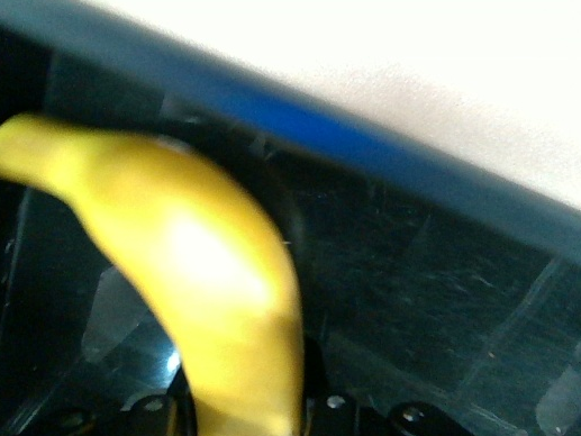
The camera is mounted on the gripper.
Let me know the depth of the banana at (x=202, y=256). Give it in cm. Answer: Around 11.3 cm.
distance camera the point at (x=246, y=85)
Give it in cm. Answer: Around 13.4 cm.
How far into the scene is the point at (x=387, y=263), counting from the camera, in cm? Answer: Around 14.9 cm.
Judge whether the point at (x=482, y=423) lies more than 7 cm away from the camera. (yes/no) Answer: Yes.
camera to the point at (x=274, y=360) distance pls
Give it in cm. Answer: Around 12.2 cm.
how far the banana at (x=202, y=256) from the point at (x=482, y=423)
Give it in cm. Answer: Around 12.9 cm.
